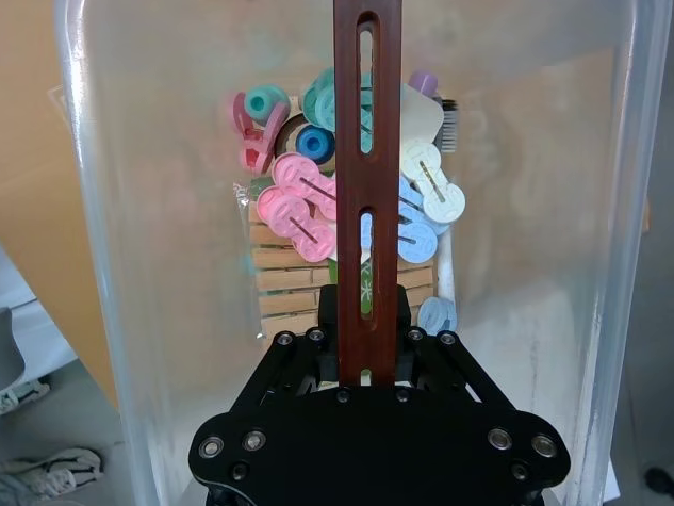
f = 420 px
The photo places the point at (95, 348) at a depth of 47.3 cm.
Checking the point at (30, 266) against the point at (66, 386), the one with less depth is the point at (30, 266).
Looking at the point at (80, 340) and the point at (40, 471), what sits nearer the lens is the point at (80, 340).
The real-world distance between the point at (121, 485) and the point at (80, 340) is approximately 91.1 cm.
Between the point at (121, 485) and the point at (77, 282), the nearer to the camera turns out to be the point at (77, 282).
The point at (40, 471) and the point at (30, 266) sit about 90.7 cm from each other.
